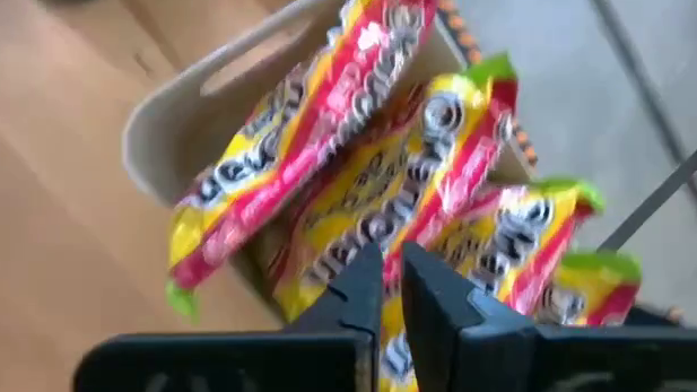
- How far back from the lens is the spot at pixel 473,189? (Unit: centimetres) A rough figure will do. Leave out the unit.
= 14
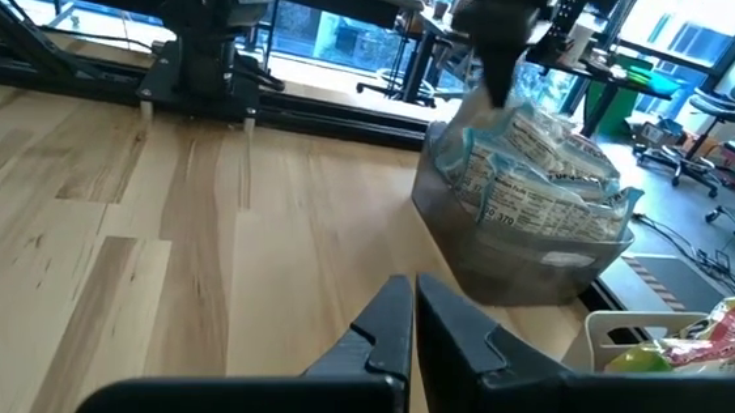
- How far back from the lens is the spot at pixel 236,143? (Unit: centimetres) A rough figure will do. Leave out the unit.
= 47
